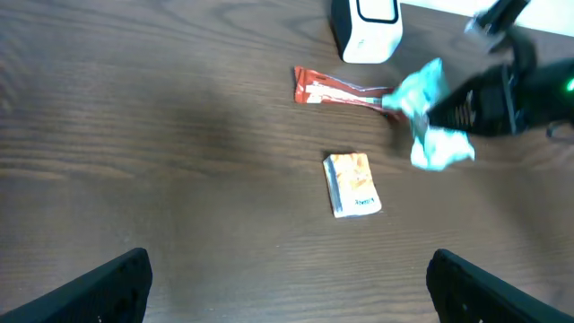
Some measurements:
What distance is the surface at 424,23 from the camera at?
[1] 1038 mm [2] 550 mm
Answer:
[2]
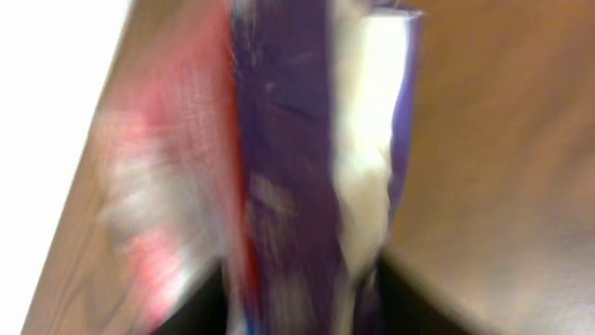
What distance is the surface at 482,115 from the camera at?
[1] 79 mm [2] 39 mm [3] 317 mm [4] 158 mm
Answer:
[4]
